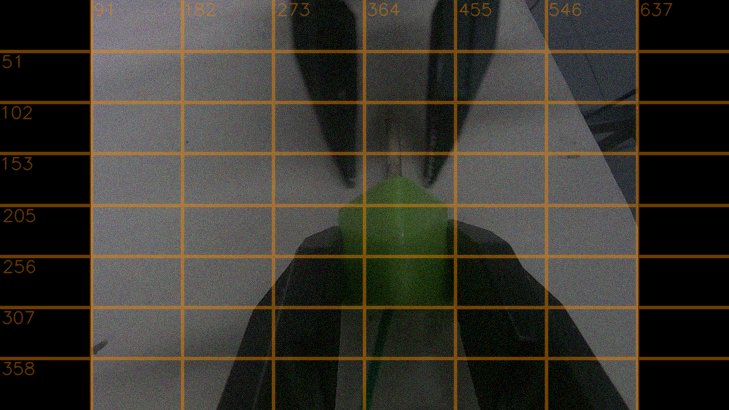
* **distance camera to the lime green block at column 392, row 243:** 3.1 inches.
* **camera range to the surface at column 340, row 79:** 3.6 inches.
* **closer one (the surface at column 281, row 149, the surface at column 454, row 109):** The surface at column 454, row 109.
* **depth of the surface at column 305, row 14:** 3.4 inches.
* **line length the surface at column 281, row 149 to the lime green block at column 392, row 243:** 2.2 inches.
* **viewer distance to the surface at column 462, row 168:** 4.2 inches.
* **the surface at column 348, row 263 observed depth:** 3.5 inches.
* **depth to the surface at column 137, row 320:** 3.7 inches.
